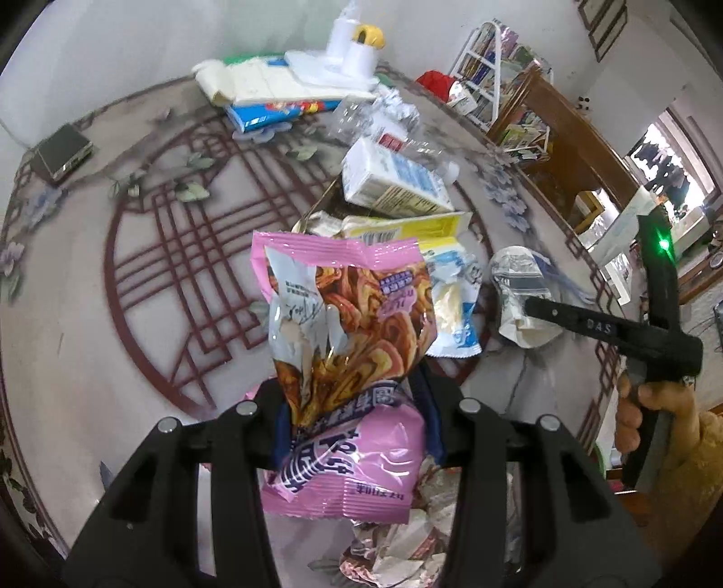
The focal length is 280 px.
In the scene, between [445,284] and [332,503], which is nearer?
[332,503]

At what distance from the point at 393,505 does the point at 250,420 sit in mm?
60

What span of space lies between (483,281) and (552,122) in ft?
1.467

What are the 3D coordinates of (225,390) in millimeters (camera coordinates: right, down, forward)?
(-93, 74, 168)

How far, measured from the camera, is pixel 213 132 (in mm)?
280

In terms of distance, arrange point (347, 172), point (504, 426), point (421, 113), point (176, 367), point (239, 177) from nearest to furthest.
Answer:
point (504, 426) → point (176, 367) → point (347, 172) → point (239, 177) → point (421, 113)

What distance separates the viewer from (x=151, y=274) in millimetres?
186

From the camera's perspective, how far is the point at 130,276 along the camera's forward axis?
0.585 ft

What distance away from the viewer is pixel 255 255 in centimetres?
9.5

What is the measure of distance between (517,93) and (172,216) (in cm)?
65.3

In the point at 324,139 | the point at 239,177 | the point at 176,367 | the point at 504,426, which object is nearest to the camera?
the point at 504,426

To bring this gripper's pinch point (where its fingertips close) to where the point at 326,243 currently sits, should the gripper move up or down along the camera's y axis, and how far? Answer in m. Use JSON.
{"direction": "up", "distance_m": 0.050}

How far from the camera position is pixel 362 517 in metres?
0.074

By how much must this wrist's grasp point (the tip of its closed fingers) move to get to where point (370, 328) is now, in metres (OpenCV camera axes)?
(0.004, -0.019, -0.034)

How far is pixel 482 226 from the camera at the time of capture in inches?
12.96

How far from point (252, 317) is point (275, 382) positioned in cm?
11.7

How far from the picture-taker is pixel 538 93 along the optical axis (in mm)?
392

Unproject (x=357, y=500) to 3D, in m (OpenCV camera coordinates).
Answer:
(-0.001, 0.076, 0.076)

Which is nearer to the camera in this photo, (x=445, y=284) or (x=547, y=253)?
(x=445, y=284)

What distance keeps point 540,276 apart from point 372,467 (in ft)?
0.800

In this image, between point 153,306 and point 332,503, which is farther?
point 153,306

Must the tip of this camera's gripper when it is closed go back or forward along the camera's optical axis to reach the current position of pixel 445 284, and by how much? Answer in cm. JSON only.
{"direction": "forward", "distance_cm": 7.8}

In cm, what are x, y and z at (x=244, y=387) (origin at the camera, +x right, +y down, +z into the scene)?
(-8.0, 7.3, 17.3)

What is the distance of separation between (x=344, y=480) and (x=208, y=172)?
297 millimetres

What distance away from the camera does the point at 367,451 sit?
0.080 metres

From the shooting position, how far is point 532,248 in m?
0.350

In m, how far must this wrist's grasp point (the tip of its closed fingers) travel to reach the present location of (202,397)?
0.122
